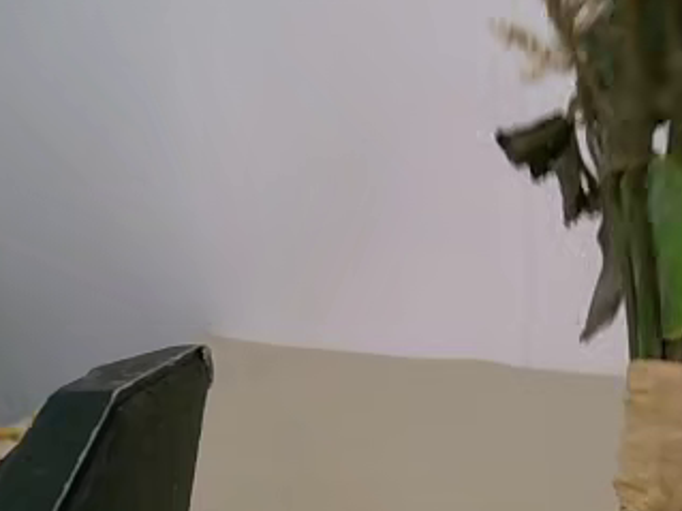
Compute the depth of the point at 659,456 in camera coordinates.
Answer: About 0.113m from the camera.
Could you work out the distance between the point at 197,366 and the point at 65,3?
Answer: About 0.897m apart.
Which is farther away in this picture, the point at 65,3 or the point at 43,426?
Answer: The point at 65,3 is more distant.
